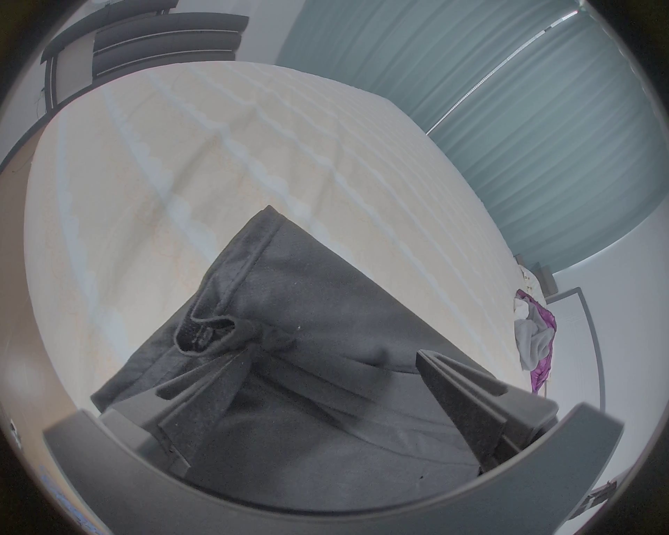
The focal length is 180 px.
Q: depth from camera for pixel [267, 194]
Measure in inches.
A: 5.4 in
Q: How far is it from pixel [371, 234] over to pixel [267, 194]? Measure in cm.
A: 10.7 cm
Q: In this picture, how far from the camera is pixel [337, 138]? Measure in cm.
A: 23.7 cm
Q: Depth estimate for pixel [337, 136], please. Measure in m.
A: 0.241 m
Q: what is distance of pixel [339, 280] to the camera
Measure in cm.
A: 12.9 cm
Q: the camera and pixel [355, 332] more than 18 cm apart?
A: Nope
